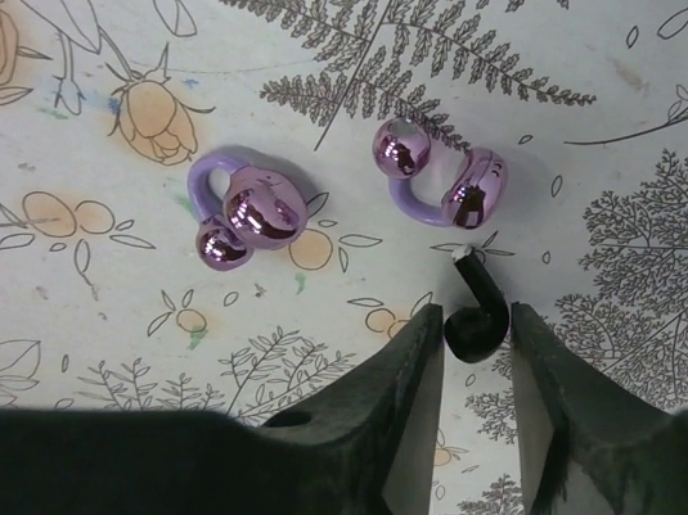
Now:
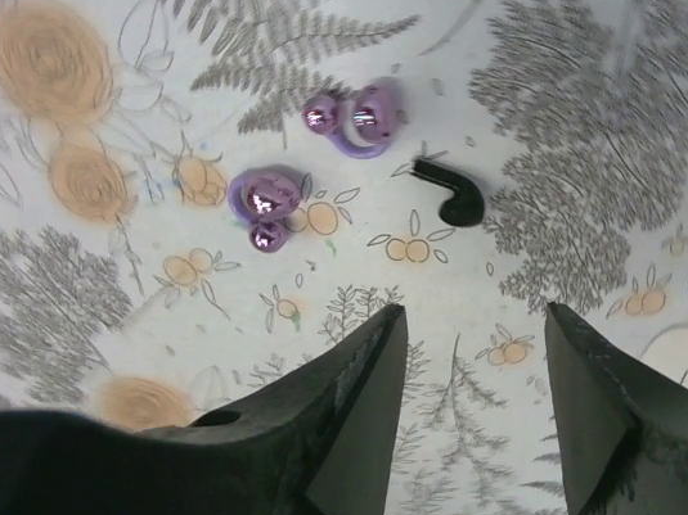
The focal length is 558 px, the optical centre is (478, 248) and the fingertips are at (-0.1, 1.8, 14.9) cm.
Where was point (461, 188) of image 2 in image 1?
[492, 315]
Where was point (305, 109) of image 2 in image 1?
[384, 133]
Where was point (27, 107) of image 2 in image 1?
out of view
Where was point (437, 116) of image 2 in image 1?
[533, 214]
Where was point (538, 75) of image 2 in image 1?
[665, 231]
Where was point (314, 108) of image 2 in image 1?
[398, 140]
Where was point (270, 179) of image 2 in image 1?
[271, 181]
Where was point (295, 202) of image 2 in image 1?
[294, 232]
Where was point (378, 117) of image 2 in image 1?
[485, 204]
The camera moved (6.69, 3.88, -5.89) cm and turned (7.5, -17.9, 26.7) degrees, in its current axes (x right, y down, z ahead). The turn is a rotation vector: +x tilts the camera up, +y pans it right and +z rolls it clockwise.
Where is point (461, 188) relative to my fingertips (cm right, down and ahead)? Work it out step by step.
Match in image 1: (492, 315)
Lens distortion: small
With the camera's turn undone = (492, 315) rotated by (-7.5, 17.9, -26.7) degrees = (720, 338)
Parallax in x = 720 − 461 = 259 px
Pixels from centre = 720 − 478 = 242 px
Depth = (focal length × move right − pixels from centre × move ahead) / parallax = (558 × 6.69 − 242 × (-5.89)) / 259 = (3733.02 − (-1425.38)) / 259 = 5158.4 / 259 = 19.9 cm
Right of the camera = (x − centre x) × depth / focal length = (461 − 478) × 19.9 / 558 = -0.6 cm
Down from the camera = (y − centre y) × depth / focal length = (188 − 248) × 19.9 / 558 = -2.1 cm
Offset = (right, down, depth) − fingertips = (-0.6, -2.1, 19.9) − (-0.1, 1.8, 14.9) = (-0.5, -3.9, 5.0) cm
Is that point where the fingertips would close? no
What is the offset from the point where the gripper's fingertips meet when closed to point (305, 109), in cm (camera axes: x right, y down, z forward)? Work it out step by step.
Match in image 1: (384, 133)
Lens distortion: small
With the camera's turn undone = (384, 133) rotated by (-7.5, 17.9, -26.7) degrees = (530, 220)
Parallax in x = 530 − 305 = 225 px
Pixels from centre = 530 − 478 = 52 px
Depth = (focal length × move right − pixels from centre × move ahead) / parallax = (558 × 6.69 − 52 × (-5.89)) / 225 = (3733.02 − (-306.28)) / 225 = 4039.3 / 225 = 18.0 cm
Right of the camera = (x − centre x) × depth / focal length = (305 − 478) × 18.0 / 558 = -5.6 cm
Down from the camera = (y − centre y) × depth / focal length = (109 − 248) × 18.0 / 558 = -4.5 cm
Offset = (right, down, depth) − fingertips = (-5.6, -4.5, 18.0) − (-0.1, 1.8, 14.9) = (-5.5, -6.3, 3.1) cm
Is that point where the fingertips would close? no
